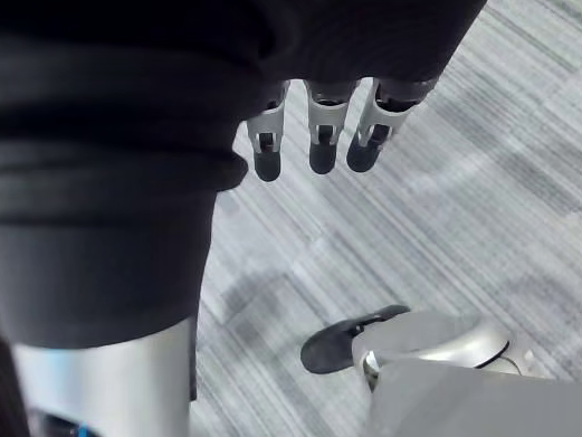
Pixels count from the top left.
- Does the camera see pixel 478,380 at a greater distance than pixel 323,409?
- nope
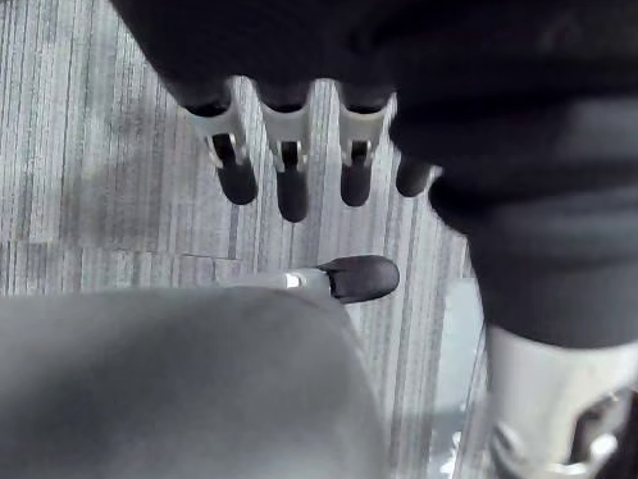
- Does the camera see pixel 616,416 at a greater distance than pixel 531,21?
- yep
